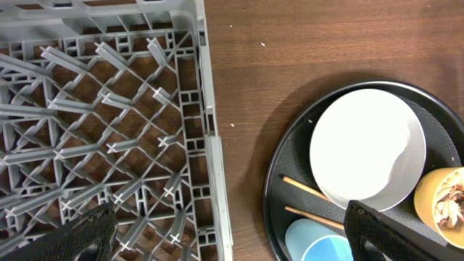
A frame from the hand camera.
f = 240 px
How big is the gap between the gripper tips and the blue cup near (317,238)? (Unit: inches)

9.0 in

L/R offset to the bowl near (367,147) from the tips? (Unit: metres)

right 0.213 m

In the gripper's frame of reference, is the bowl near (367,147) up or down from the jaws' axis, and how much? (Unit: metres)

down 0.113 m

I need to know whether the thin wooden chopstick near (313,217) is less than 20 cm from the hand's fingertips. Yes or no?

no

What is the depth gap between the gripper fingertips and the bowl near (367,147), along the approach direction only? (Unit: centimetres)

24.9 cm

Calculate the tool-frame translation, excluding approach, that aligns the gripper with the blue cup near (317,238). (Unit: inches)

right 4.0 in, then down 6.5 in

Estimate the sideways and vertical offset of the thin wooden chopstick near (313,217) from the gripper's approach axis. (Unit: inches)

right 4.9 in, then down 8.0 in

